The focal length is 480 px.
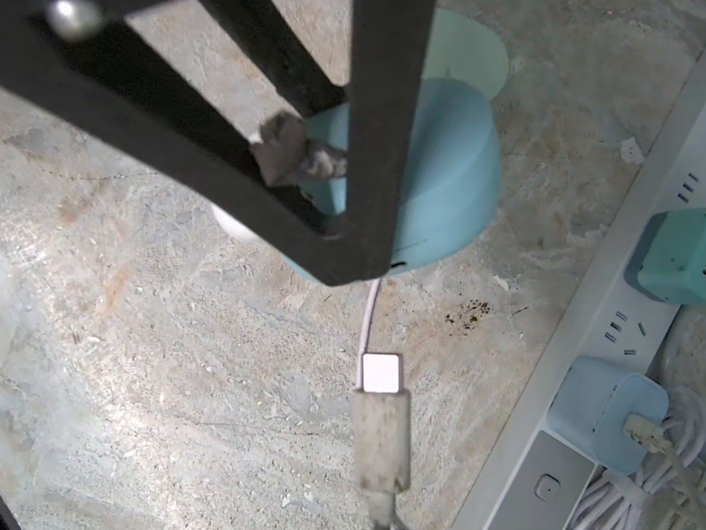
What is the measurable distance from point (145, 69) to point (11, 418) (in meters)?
0.257

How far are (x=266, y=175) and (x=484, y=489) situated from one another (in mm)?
242

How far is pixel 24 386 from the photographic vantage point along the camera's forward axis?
0.255 m

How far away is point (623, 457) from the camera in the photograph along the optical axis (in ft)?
0.699

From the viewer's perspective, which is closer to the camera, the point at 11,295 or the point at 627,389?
the point at 627,389

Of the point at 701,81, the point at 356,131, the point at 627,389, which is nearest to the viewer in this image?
the point at 356,131

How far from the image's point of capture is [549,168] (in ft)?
0.951

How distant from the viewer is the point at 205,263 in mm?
266

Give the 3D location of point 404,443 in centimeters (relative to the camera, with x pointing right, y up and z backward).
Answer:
(1.0, -3.2, -9.2)

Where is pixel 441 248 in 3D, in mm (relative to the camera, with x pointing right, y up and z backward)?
(19, 3, -104)

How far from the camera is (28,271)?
0.256 metres

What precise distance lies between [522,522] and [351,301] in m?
0.144

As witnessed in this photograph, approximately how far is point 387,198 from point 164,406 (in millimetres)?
223

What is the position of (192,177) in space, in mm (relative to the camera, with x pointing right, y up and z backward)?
(-26, 13, -79)

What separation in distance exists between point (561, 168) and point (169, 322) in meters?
0.241

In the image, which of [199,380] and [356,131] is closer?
[356,131]

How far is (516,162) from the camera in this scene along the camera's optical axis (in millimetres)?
287

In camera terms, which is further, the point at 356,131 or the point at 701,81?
the point at 701,81

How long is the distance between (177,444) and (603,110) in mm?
308

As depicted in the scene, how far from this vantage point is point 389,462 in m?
0.090

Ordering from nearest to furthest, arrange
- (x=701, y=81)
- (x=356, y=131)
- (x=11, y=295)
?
(x=356, y=131) < (x=11, y=295) < (x=701, y=81)

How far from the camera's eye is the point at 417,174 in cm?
9.9

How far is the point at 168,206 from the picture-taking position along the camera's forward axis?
26.4 cm
